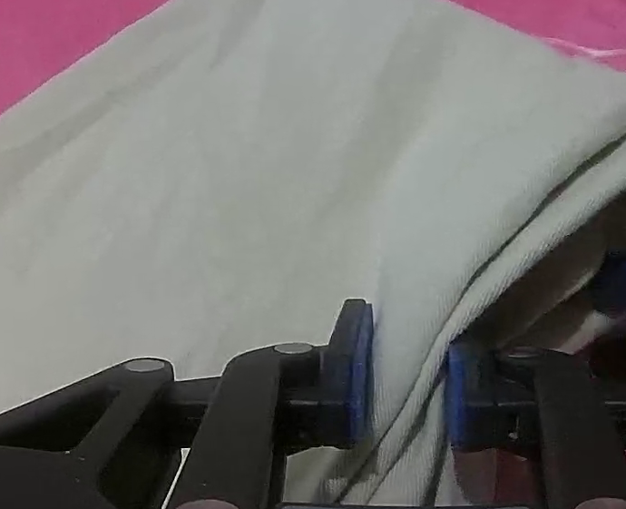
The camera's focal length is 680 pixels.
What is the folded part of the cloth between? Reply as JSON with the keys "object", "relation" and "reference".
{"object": "folded part of the cloth", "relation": "between", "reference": "gripper jaws"}
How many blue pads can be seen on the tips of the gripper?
There are two blue pads, one on each gripper tip.
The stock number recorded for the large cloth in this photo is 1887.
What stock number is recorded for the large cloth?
Stock number 1887
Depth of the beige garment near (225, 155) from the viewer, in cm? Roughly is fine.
22 centimetres
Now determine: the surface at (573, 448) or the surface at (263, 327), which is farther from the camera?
the surface at (263, 327)
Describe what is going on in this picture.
A black gripper has its two jaws on either side of a folded piece of pale fabric. The fabric fills most of the view, with a bright pink surface showing behind it at the top. Some darker, less clear items are visible at the right edge.
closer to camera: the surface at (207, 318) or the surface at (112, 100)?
the surface at (207, 318)
